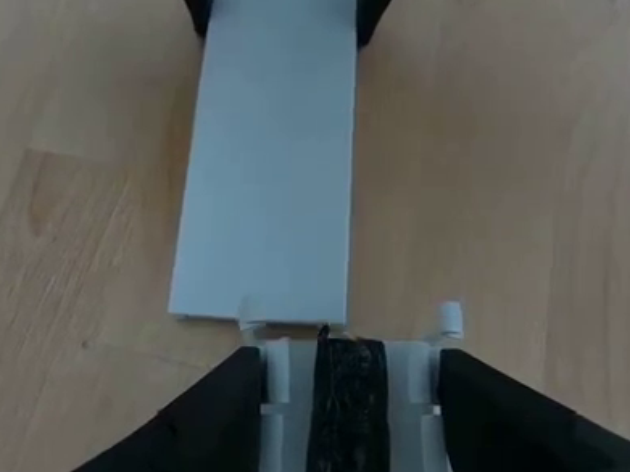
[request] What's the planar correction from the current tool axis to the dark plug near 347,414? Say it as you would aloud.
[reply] Right: zero centimetres, then down: one centimetre
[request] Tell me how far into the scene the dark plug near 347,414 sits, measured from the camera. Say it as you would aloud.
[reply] Eleven centimetres
